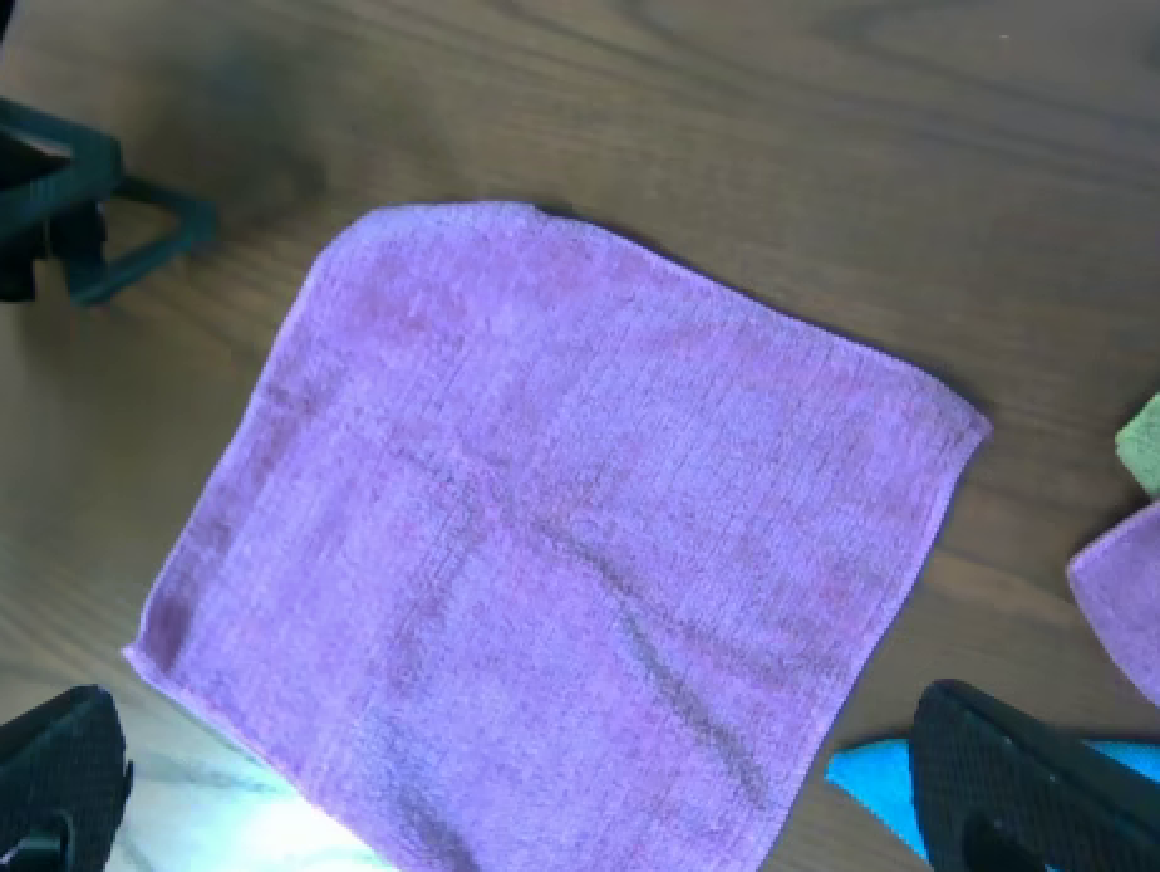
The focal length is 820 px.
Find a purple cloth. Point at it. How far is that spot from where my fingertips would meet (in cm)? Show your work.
Where the fingertips would meet: at (502, 747), depth ≈ 9.5 cm
Purple cloth: at (531, 589), depth ≈ 36.2 cm
Forward = object depth − fingertip depth = 36.2 − 9.5 = 26.7 cm
Right of the fingertips ≈ 1.2 cm
Down from the fingertips ≈ 2.8 cm
Distance = √(forward² + right² + down²) = √(26.7² + 1.2² + 2.8²) = 26.9 cm
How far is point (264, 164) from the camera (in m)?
0.447
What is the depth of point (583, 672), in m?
0.349
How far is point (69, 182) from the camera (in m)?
0.276
